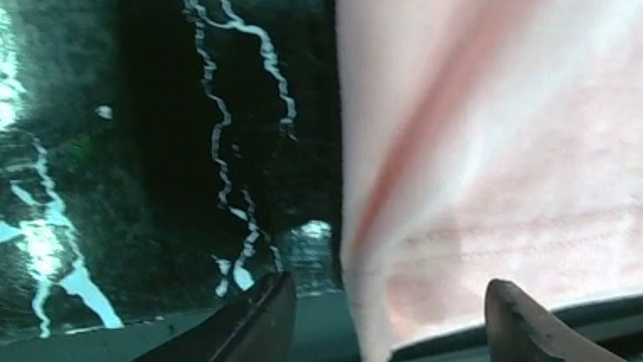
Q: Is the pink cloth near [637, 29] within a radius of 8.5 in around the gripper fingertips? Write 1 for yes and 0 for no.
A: 1
